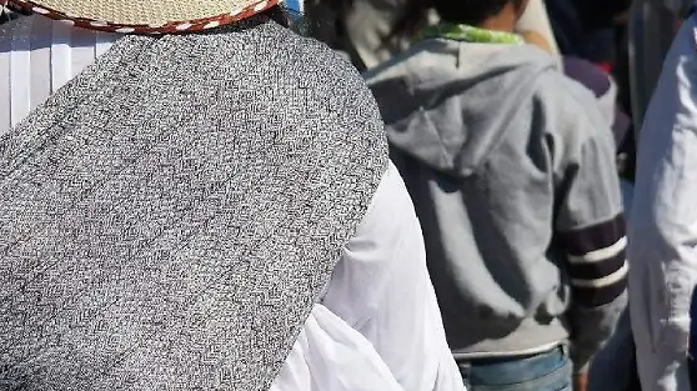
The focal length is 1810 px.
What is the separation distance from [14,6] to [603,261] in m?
2.06

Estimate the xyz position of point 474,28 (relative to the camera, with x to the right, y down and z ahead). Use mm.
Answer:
(265, -354, 3822)

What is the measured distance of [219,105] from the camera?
1886 millimetres

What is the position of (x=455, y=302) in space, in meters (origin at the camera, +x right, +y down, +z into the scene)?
(0.22, 0.22, 3.70)

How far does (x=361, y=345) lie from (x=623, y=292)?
193 cm

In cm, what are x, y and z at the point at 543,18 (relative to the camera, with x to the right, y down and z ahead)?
(52, -47, 481)

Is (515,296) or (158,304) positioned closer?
(158,304)

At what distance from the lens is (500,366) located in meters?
3.75

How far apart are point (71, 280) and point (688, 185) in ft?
5.83

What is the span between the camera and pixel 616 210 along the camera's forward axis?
12.4 feet

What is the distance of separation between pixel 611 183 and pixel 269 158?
1.98 meters

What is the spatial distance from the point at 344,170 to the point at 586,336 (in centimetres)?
202

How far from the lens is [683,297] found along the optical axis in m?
3.34

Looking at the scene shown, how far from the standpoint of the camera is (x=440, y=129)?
371 cm

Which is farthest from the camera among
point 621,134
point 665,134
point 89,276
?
point 621,134

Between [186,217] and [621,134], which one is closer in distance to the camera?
[186,217]

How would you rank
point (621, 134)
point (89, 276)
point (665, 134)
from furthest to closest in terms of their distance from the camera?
point (621, 134)
point (665, 134)
point (89, 276)

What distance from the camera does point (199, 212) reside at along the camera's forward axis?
6.04 ft

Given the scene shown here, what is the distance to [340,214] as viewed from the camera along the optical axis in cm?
194

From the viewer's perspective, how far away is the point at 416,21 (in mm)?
4576

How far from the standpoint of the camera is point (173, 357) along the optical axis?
1815 millimetres

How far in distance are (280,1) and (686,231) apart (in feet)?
4.95

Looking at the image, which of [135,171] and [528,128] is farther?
[528,128]
